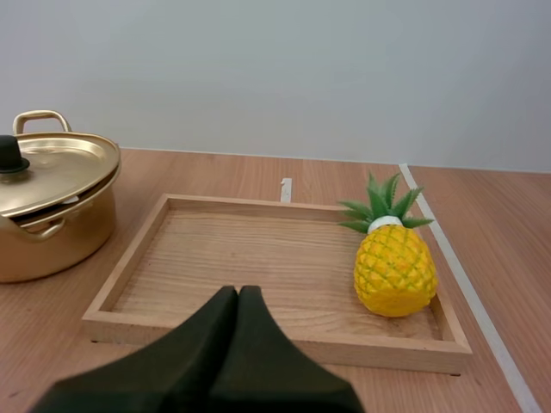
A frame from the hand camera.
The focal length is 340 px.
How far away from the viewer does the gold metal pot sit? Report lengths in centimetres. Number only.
25
